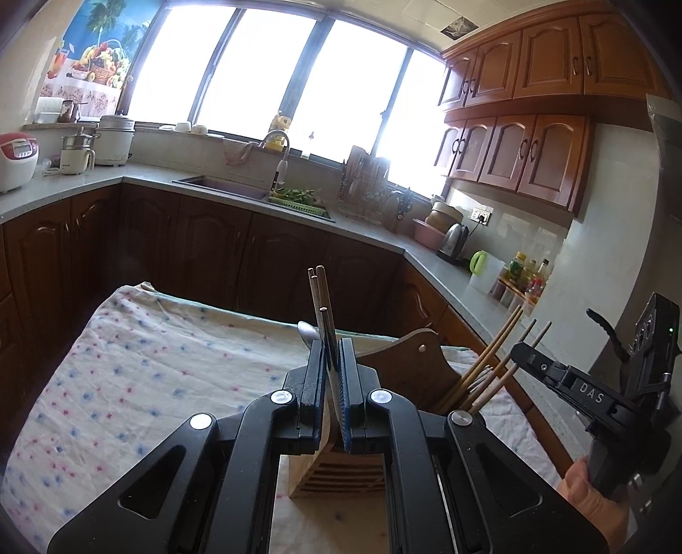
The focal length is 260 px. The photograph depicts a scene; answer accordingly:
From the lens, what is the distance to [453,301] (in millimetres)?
789

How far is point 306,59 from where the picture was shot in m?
1.354

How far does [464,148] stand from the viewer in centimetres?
126.6

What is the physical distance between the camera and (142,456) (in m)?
0.162

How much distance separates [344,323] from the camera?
1.361 metres

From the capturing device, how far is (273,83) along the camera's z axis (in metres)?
1.423

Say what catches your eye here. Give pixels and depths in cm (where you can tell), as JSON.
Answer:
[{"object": "sink", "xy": [222, 187]}, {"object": "wooden utensil holder", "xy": [336, 473], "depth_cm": 16.6}, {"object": "thin metal chopstick", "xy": [328, 333], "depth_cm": 12.4}, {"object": "flowered tablecloth", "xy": [149, 370], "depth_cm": 25.8}, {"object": "spoon", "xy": [307, 330]}]

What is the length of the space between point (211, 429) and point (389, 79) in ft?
6.934

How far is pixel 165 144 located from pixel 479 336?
6.434ft

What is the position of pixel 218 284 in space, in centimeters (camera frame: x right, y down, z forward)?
(-53.0, 2.2, 119.7)

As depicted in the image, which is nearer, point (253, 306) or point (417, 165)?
point (253, 306)

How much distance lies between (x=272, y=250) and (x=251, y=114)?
1103mm

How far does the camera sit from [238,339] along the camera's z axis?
1.250ft

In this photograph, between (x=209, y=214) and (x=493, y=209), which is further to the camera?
(x=493, y=209)

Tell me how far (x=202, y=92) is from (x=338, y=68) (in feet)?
3.210

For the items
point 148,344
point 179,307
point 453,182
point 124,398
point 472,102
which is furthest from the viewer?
point 453,182

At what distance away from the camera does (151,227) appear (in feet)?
3.367

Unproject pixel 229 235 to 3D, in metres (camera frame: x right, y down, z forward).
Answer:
(-0.436, -0.198, 1.099)
